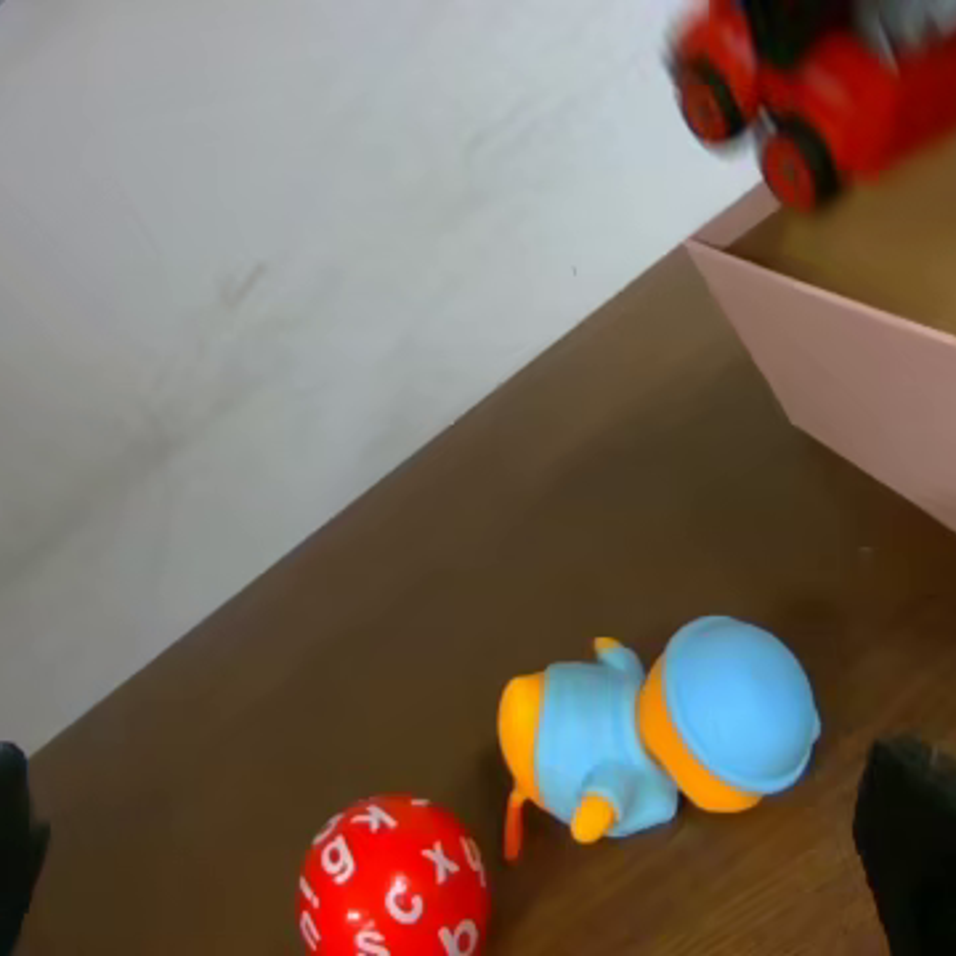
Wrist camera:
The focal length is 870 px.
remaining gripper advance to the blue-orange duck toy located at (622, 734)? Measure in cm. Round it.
Approx. 14cm.
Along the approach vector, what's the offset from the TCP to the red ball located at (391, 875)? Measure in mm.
113mm.
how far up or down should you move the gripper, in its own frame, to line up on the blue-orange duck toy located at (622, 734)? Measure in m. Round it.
The gripper should go 0.12m down.
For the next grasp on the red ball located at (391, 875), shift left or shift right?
left
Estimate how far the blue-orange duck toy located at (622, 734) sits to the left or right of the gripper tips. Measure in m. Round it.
Something like 0.05m right.
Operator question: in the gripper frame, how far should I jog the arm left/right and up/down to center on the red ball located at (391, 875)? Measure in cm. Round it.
Go 2cm left and 15cm down.
